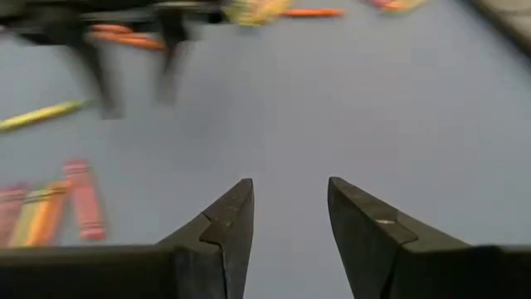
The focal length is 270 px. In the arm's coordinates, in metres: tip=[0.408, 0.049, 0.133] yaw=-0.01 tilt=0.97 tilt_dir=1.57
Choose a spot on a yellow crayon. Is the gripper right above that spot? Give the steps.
Yellow crayon: at (67, 107)
Where the gripper would land: (278, 266)
Gap right in the image ≈ -0.236 m
Gap up in the image ≈ 0.162 m
Image right, in the arm's axes = (cos(yaw), sin(yaw)) = (cos(-0.01), sin(-0.01)) = (1.000, -0.010)
Image up, in the arm's axes = (-sin(yaw), cos(yaw)) = (0.010, 1.000)
Move = gap right * image right + gap up * image up = -0.236 * (1.000, -0.010) + 0.162 * (0.010, 1.000) = (-0.234, 0.164) m
Goal = tip + move = (0.408, 0.049) + (-0.234, 0.164) = (0.174, 0.213) m
Length of the move = sqrt((-0.234)^2 + 0.164^2) = 0.286 m
Lined up (within 0.02 m)? 0.286 >= 0.02, so no
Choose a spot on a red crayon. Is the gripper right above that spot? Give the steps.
Red crayon: at (87, 208)
Where the gripper would land: (278, 266)
Gap right in the image ≈ -0.172 m
Gap up in the image ≈ 0.045 m
Image right, in the arm's axes = (cos(yaw), sin(yaw)) = (cos(-0.01), sin(-0.01)) = (1.000, -0.010)
Image up, in the arm's axes = (-sin(yaw), cos(yaw)) = (0.010, 1.000)
Move = gap right * image right + gap up * image up = -0.172 * (1.000, -0.010) + 0.045 * (0.010, 1.000) = (-0.172, 0.047) m
Goal = tip + move = (0.408, 0.049) + (-0.172, 0.047) = (0.236, 0.096) m
Length of the move = sqrt((-0.172)^2 + 0.047^2) = 0.178 m
Lined up (within 0.02 m)? 0.178 >= 0.02, so no
